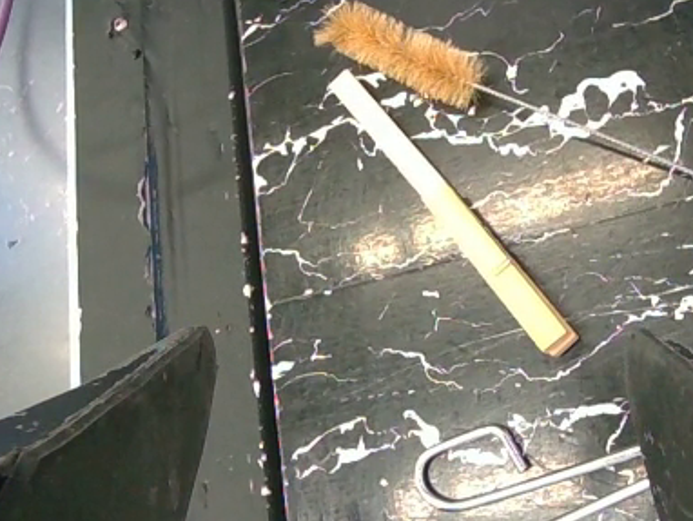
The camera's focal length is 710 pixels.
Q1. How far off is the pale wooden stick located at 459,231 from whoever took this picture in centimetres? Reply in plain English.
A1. Estimated at 30.4 centimeters.

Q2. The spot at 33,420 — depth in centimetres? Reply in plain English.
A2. It's 10.1 centimeters away.

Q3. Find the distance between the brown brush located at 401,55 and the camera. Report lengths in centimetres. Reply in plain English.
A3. The camera is 33.1 centimeters from the brown brush located at 401,55.

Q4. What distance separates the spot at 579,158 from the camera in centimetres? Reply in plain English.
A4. I'd estimate 29.8 centimeters.

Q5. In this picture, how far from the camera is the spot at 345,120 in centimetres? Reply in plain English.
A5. Its depth is about 36.4 centimeters.

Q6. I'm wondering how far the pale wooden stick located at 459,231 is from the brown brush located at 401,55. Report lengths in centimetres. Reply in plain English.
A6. They're about 9.1 centimeters apart.

